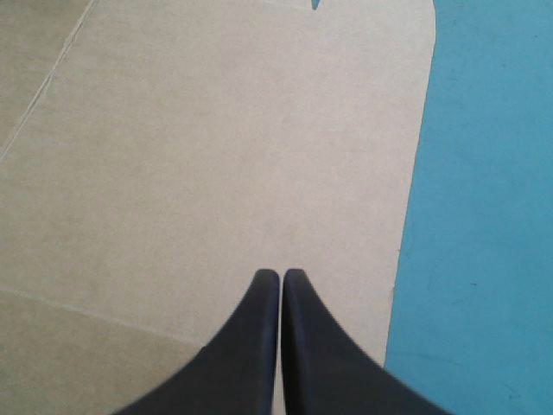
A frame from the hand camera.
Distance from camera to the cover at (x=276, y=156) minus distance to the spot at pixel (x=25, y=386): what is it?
It's 2.5 inches farther away.
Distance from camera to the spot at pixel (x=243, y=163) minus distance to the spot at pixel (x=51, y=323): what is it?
It's 1.8 inches farther away.
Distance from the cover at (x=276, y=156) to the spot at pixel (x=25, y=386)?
It's about 8.1 inches.
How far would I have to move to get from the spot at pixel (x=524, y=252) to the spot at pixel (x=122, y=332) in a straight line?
Close to 10.0 inches.
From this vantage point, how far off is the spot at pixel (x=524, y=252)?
The spot at pixel (x=524, y=252) sits about 10.9 inches away.
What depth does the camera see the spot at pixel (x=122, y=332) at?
Looks like 10.0 inches.
